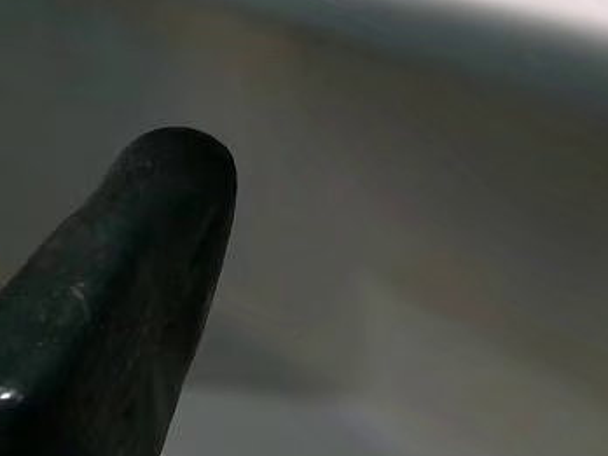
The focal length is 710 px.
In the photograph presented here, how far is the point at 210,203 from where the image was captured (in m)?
0.088

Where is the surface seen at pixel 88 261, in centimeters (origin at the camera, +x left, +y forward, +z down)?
(1.9, 6.7, 0.3)

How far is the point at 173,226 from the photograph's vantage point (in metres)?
0.079

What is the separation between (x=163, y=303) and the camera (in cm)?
7.8

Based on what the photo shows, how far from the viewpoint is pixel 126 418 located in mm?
72

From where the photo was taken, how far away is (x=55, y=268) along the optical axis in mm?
66

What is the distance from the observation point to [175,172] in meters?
0.083

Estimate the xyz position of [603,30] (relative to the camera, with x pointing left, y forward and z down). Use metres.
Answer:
(-0.031, 0.067, -0.020)

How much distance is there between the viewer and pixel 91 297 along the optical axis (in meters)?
0.064

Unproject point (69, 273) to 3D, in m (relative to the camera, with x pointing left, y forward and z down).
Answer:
(0.020, 0.065, 0.004)

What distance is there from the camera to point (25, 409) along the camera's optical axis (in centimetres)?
5.9

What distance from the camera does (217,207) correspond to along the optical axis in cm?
9.1
